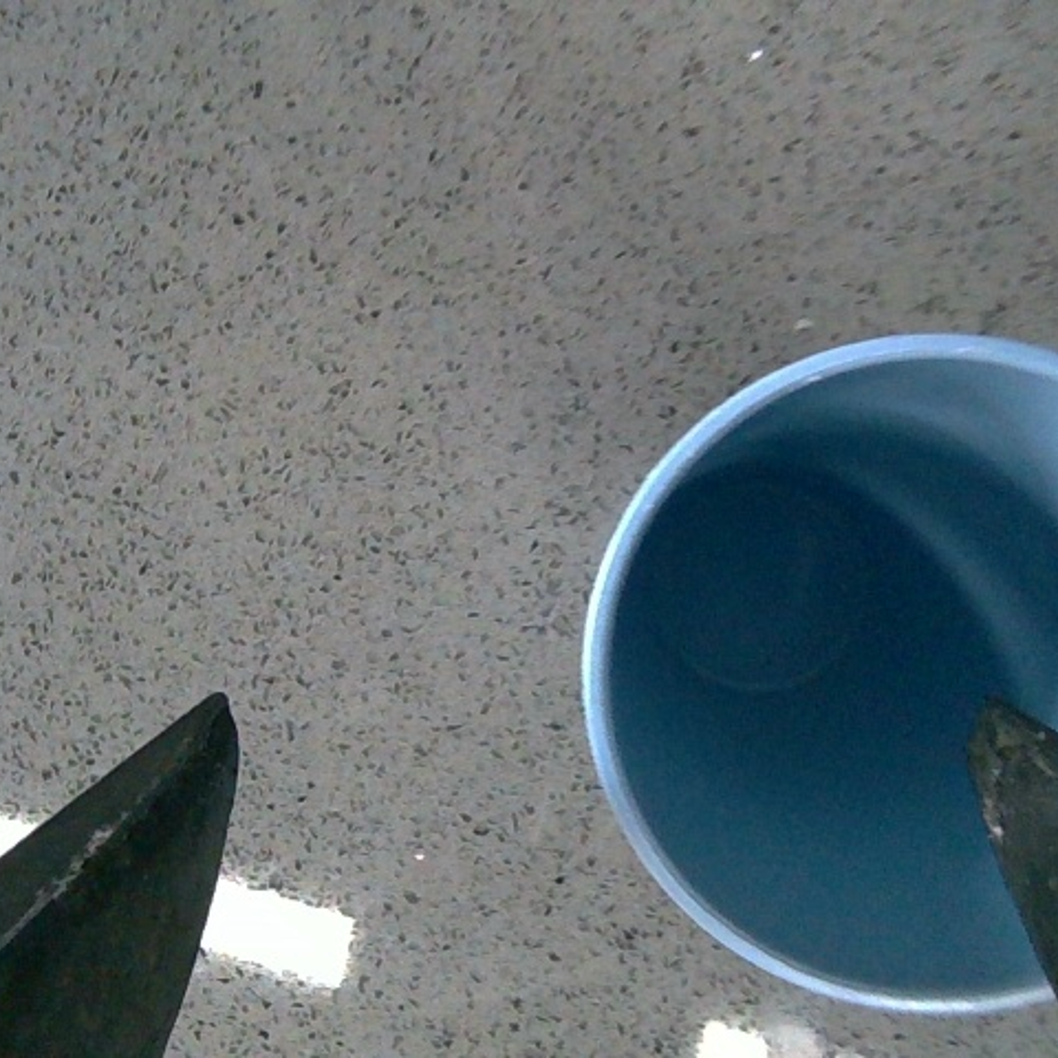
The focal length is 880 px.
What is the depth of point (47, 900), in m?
0.067
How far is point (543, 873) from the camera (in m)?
0.210
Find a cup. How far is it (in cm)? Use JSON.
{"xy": [862, 664], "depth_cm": 19.5}
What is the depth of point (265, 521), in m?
0.216
